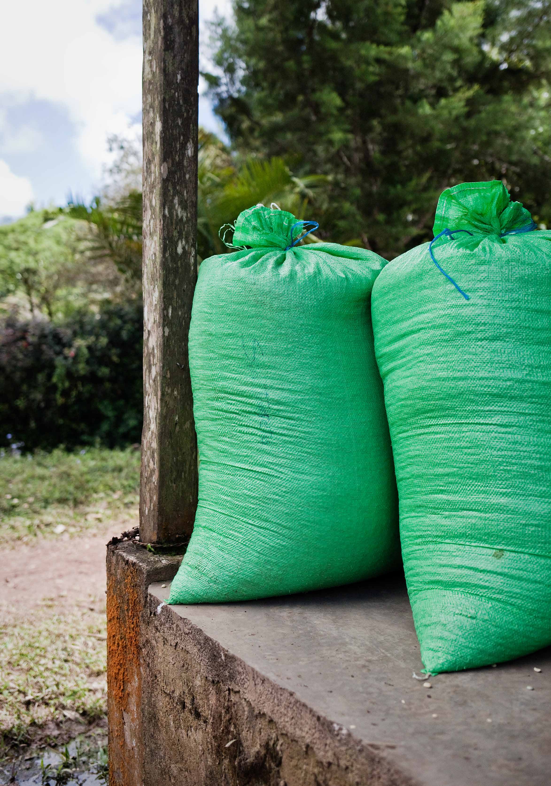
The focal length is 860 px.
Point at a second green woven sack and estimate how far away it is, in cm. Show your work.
Location: (285, 420)
Edges: (285, 213), (288, 590)
Size in pixels = sqrt((288 - 285)^2 + (590 - 213)^2) = 377 px
Real size ≈ 77.0 cm
Depth = focal length * real size / size in pixels = 860 * 77.0 / 377 = 175.6 cm
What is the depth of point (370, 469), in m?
1.745
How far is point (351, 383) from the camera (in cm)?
176.9
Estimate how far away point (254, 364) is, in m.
1.751
